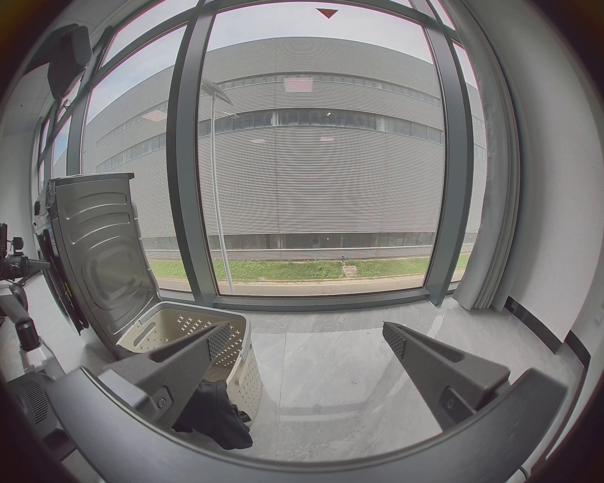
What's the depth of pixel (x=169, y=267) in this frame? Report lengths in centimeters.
89.4 cm
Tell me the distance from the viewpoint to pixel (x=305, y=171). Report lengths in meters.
0.745 m
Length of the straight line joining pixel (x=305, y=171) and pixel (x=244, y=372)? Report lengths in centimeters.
79.1 cm
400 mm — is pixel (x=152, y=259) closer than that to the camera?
no
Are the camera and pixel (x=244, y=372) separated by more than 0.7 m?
no
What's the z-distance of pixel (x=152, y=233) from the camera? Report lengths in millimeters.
817 mm
